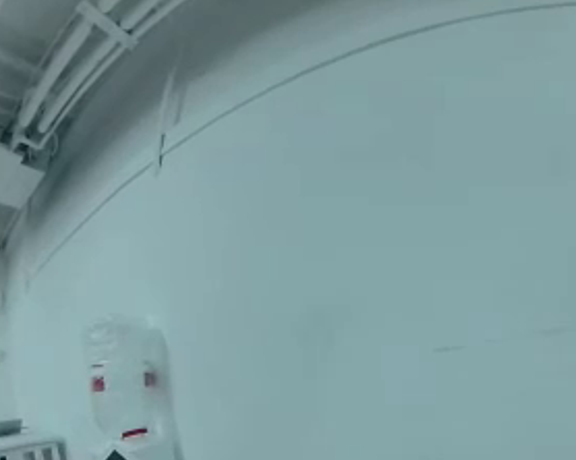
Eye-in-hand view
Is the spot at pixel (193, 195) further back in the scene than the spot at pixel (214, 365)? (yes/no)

yes

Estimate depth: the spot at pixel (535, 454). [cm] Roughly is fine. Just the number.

42

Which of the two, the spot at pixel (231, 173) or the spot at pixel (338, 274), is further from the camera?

spot at pixel (231, 173)

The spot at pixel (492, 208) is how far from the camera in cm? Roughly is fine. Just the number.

68

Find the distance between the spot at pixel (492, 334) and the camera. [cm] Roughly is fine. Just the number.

58

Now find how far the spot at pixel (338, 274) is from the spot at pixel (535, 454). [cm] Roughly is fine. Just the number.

71

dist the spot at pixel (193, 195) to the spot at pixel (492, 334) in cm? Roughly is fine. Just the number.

127

